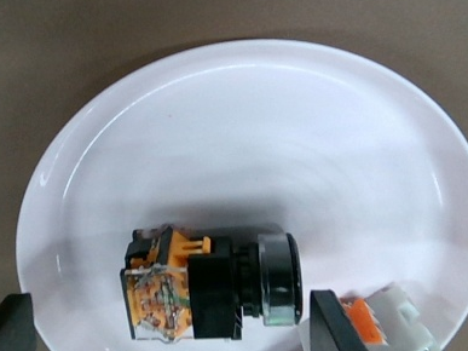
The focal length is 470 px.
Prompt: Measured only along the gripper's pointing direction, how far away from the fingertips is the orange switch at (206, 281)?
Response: 0.010 m

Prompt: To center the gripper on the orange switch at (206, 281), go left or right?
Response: right

